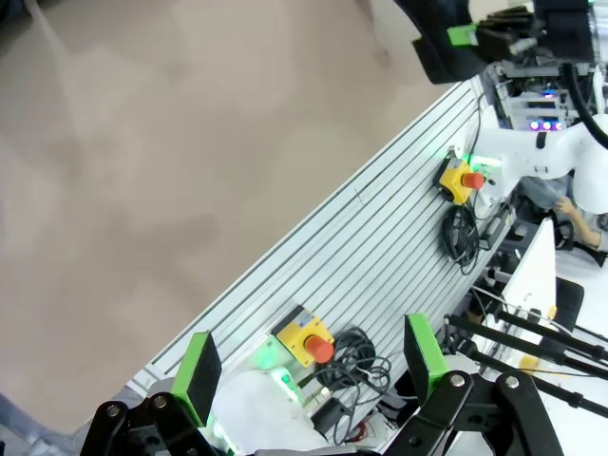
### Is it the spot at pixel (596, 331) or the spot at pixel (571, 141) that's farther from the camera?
the spot at pixel (596, 331)

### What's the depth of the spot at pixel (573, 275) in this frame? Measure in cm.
~205.0 cm

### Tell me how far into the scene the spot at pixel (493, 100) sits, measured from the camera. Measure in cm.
~216.7 cm

